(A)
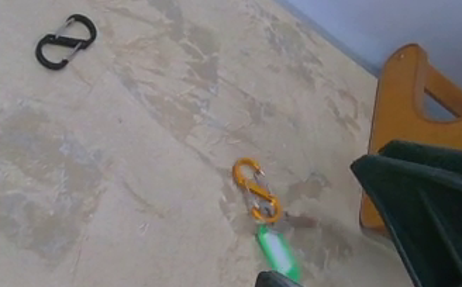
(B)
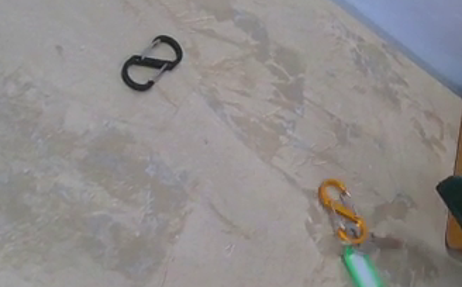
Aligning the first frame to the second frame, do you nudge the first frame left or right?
Right.
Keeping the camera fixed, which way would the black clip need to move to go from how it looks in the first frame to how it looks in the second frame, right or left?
Right.
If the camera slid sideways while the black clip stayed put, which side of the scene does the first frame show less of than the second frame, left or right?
Left.
